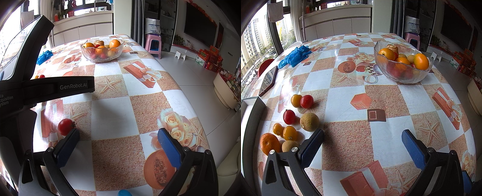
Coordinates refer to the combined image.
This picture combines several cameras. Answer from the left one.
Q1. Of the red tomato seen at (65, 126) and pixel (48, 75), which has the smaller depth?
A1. the red tomato seen at (65, 126)

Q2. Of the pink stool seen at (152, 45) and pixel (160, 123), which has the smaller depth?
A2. pixel (160, 123)

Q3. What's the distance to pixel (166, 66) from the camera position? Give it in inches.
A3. 53.3 in

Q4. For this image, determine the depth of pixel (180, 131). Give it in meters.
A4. 0.105 m

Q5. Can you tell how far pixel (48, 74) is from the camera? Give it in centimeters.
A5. 21.2 cm

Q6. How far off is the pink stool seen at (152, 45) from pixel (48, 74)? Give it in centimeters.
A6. 170.0 cm

